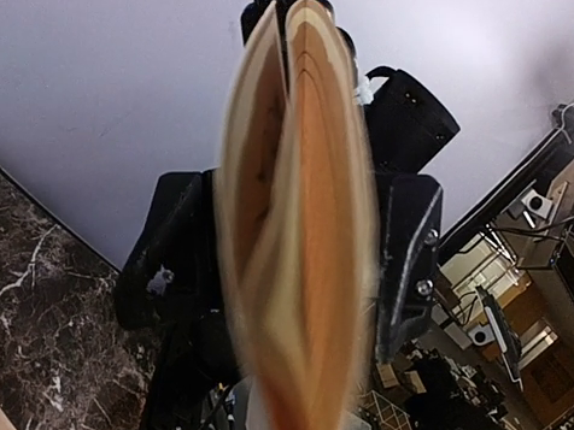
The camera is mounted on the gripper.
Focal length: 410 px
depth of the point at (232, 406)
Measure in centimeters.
55.0 cm
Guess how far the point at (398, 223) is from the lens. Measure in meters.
0.137 m
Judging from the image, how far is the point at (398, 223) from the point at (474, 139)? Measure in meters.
0.595 m
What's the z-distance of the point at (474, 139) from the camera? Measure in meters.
0.646 m
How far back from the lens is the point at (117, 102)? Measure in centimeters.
59.7 cm
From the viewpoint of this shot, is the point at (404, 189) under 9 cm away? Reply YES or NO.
NO
